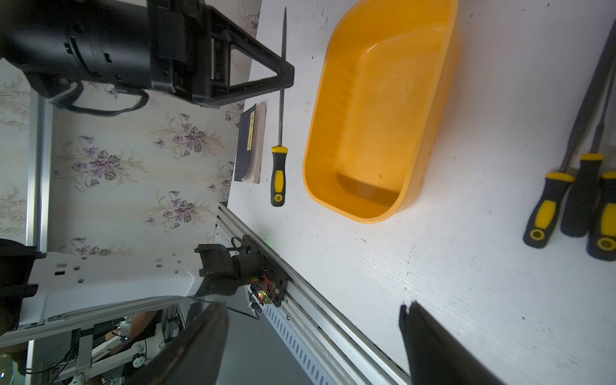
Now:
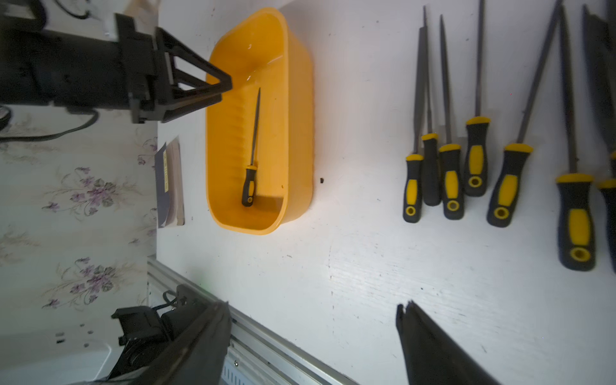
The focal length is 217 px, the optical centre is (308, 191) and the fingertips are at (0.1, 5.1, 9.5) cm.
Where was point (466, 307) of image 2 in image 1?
[582, 356]
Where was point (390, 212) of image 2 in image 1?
[505, 229]
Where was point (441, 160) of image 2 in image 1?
[602, 188]
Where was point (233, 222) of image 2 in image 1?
[325, 199]
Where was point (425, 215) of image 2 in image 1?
[556, 244]
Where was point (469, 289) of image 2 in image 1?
[594, 339]
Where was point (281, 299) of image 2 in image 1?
[345, 276]
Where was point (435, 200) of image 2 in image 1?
[578, 231]
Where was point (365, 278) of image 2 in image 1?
[449, 287]
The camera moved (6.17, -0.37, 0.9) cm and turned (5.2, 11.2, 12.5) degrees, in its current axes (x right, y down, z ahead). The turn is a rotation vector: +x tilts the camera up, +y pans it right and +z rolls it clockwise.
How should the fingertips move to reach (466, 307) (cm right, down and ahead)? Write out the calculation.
Same point in image 1: (582, 356)
Lens distortion: small
With the camera's turn undone = (582, 356) rotated by (-5.2, -11.2, -12.5) degrees = (528, 299)
Shift in x = 528 - 466 = 62 px
Pixels from centre = 528 - 308 = 220 px
Depth = (focal length * move right - pixels from centre * move ahead) / shift = (217 * 6.17 - 220 * 0.9) / 62 = (1338.89 - 198) / 62 = 1140.89 / 62 = 18.4 cm
Right of the camera: about 13.4 cm
Down from the camera: about 9.2 cm
Offset = (right, down, depth) - fingertips = (13.4, 9.2, 18.4) - (0.1, 5.1, 9.5) = (13.3, 4.1, 8.9) cm
Would the fingertips close on that exact spot? no
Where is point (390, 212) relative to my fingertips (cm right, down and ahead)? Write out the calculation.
Same point in image 1: (505, 229)
Lens distortion: small
With the camera's turn undone = (505, 229) rotated by (-5.2, -11.2, -12.5) degrees = (445, 209)
Shift in x = 445 - 390 = 55 px
Pixels from centre = 445 - 308 = 137 px
Depth = (focal length * move right - pixels from centre * move ahead) / shift = (217 * 6.17 - 137 * 0.9) / 55 = (1338.89 - 123.3) / 55 = 1215.59 / 55 = 22.1 cm
Right of the camera = (x - centre x) * depth / focal length = (390 - 308) * 22.1 / 217 = 8.4 cm
Down from the camera = (y - centre y) * depth / focal length = (212 - 191) * 22.1 / 217 = 2.1 cm
Offset = (right, down, depth) - fingertips = (8.4, 2.1, 22.1) - (0.1, 5.1, 9.5) = (8.3, -3.0, 12.6) cm
Would the fingertips close on that exact spot? no
